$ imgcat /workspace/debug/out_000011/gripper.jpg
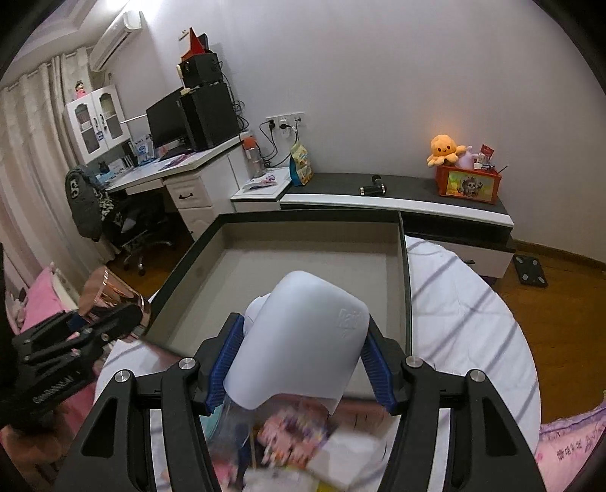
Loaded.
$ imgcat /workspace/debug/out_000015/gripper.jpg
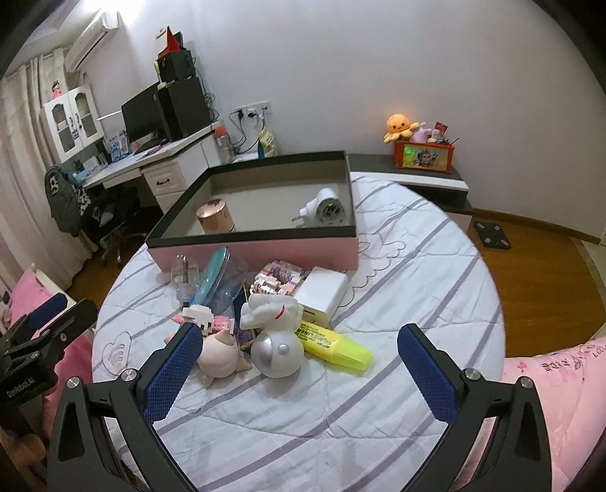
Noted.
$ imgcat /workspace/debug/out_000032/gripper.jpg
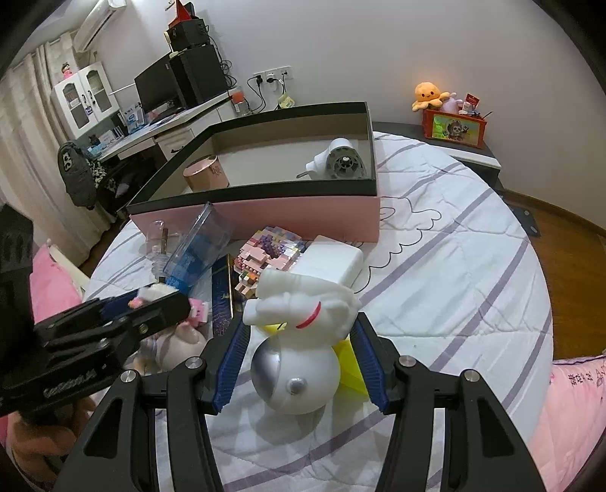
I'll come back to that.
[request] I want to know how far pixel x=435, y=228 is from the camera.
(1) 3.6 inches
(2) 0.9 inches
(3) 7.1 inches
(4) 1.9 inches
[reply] (3)
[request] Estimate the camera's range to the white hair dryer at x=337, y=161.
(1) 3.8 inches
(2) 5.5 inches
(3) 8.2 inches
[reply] (3)
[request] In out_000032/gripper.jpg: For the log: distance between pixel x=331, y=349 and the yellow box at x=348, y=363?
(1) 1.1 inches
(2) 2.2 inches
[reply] (1)
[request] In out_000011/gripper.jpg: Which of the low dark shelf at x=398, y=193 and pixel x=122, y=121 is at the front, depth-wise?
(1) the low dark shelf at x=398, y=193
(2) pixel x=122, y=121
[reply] (1)
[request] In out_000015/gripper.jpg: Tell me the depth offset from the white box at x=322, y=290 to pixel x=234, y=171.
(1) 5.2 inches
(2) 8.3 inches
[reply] (2)
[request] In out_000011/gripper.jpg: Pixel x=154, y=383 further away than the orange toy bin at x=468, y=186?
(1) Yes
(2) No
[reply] (2)
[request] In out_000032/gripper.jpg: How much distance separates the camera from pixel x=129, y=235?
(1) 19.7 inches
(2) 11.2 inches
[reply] (2)
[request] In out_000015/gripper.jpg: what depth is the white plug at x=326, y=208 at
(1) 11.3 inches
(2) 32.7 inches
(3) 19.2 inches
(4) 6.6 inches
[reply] (1)
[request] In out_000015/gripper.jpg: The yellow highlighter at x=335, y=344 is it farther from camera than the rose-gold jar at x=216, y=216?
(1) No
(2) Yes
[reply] (1)
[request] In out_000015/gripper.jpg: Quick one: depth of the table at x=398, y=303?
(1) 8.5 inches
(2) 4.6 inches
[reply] (1)
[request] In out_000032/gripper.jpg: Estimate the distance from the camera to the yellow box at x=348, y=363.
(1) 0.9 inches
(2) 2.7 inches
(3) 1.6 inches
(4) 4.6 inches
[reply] (4)
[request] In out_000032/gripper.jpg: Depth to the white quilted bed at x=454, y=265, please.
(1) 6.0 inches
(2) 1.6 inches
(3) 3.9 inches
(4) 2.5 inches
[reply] (1)
